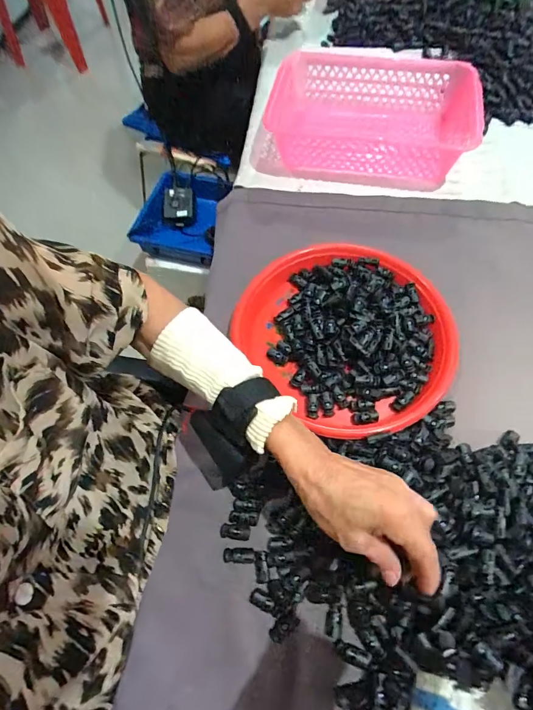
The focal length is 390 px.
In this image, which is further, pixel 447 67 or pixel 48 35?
pixel 48 35

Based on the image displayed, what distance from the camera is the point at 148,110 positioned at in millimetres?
1024

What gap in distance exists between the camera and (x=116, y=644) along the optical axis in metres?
0.314

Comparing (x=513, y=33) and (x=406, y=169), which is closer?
(x=406, y=169)

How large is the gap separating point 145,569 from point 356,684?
209mm

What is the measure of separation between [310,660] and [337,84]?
0.820 m

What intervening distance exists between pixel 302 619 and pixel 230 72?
961mm

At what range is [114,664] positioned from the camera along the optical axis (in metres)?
0.322

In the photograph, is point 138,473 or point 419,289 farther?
point 419,289

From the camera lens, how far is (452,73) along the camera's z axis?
608mm

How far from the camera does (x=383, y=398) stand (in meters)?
0.432

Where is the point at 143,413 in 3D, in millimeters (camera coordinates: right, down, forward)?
(-136, 65, 424)

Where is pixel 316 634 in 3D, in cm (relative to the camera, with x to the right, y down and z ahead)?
(4.4, 25.1, 34.6)

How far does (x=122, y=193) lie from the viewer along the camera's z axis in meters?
2.058

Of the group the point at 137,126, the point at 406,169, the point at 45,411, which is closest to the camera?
the point at 45,411

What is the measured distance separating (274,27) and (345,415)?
2.904 feet

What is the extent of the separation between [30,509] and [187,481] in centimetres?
17.2

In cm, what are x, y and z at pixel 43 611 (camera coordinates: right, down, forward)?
(-15.3, 17.6, 26.5)

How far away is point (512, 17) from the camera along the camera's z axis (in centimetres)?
72.2

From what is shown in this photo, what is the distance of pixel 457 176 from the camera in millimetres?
611

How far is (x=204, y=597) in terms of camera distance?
36.4cm

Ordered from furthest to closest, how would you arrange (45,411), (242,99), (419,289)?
(242,99), (419,289), (45,411)

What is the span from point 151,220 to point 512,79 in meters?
0.795
